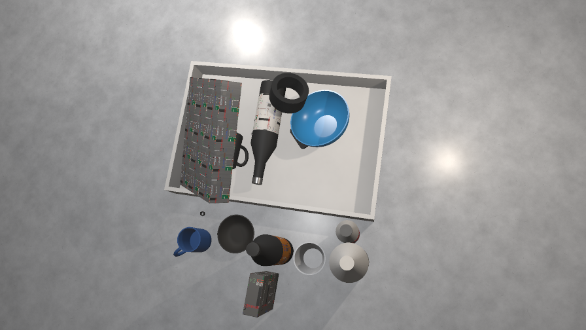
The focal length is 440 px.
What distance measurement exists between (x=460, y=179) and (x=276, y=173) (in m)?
0.513

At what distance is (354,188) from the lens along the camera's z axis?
1233 millimetres

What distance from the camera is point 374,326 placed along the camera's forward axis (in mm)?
1152

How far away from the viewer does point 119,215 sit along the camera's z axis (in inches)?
52.92

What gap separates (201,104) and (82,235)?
59.3 cm

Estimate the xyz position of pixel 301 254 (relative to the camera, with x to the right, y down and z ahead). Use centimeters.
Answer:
(2.4, 24.6, 120.0)

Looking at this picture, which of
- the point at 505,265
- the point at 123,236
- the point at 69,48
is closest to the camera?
the point at 505,265

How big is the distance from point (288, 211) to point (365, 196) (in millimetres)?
223

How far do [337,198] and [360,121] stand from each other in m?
0.235

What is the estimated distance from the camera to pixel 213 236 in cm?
127.9

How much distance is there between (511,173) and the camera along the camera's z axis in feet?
3.841

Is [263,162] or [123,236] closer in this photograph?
[263,162]

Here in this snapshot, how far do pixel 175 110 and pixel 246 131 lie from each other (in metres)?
0.250

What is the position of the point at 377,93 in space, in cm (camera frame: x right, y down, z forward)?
(24.7, -20.8, 127.8)

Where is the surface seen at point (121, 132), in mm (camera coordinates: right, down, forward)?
(-551, -104, 1402)

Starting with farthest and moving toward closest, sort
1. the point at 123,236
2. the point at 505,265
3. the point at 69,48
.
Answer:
the point at 69,48 > the point at 123,236 > the point at 505,265

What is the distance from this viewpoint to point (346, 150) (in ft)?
4.129

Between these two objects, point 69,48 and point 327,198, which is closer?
point 327,198

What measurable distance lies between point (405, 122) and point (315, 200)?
342mm

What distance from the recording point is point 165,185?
125.7cm

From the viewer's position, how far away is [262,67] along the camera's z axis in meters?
1.280

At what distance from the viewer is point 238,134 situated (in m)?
1.249
